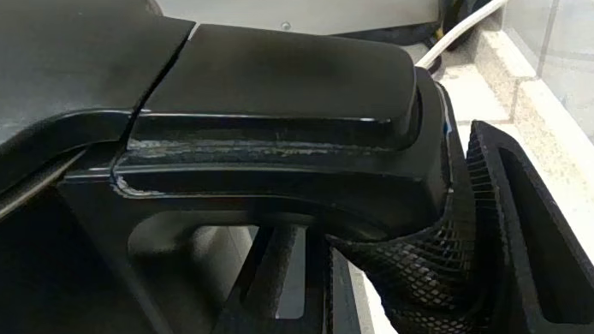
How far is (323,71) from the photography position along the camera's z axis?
8.3 cm

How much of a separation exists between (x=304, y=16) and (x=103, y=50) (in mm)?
420

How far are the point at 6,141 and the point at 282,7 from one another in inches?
17.01

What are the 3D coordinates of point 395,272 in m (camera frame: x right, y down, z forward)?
(0.016, 0.017, 0.088)

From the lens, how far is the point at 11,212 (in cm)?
7.6

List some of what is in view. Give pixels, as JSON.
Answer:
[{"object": "mesh-wrapped kettle handle", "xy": [443, 267]}, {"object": "white cable", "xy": [495, 2]}]

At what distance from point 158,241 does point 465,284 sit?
50 millimetres

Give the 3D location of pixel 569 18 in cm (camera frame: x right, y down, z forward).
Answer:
(18.7, -10.1, 36.5)

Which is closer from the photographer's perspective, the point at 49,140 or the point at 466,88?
the point at 49,140

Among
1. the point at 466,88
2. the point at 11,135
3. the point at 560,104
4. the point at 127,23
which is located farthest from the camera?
the point at 466,88

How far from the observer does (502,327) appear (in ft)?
0.282

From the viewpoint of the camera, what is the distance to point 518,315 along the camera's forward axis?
79mm

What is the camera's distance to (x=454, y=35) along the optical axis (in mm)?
412

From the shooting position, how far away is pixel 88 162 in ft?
0.255

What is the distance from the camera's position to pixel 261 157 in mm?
75

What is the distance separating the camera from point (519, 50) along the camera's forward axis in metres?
0.448

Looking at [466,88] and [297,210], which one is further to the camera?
[466,88]

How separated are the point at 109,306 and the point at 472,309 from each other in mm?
62
